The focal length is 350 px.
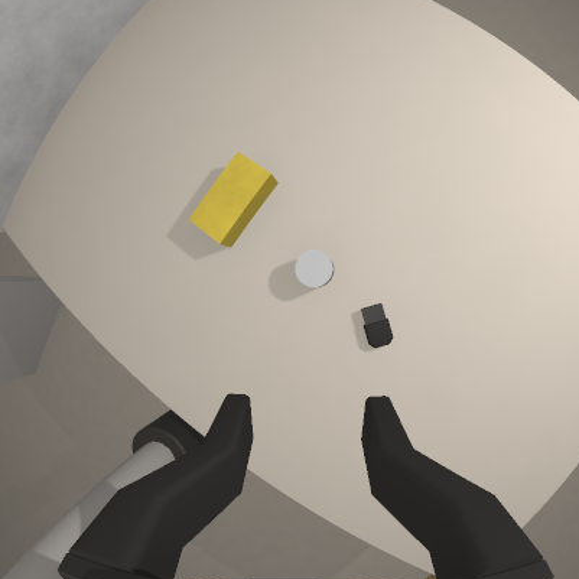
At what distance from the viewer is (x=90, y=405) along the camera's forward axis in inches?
54.60

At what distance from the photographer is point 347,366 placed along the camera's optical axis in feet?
1.268

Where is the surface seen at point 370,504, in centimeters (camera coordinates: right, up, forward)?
(9.9, -27.4, 38.3)

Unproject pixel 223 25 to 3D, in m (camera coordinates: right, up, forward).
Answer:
(-0.103, 0.383, 0.409)

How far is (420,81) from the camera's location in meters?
0.364

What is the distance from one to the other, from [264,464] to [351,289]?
0.242m

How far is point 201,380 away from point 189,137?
0.307 m

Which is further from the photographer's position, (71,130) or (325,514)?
(71,130)

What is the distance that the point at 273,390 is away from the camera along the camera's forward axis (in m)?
0.402

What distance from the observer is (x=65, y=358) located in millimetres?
1407

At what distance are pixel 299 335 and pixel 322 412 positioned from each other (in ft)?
0.310

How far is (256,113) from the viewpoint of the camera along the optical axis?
0.401 meters

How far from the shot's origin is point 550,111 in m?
0.333

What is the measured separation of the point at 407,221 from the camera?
372 millimetres

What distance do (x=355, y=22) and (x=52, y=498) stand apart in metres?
2.423

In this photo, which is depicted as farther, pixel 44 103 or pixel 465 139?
pixel 44 103

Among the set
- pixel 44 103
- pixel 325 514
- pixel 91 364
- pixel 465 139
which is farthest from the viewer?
pixel 91 364

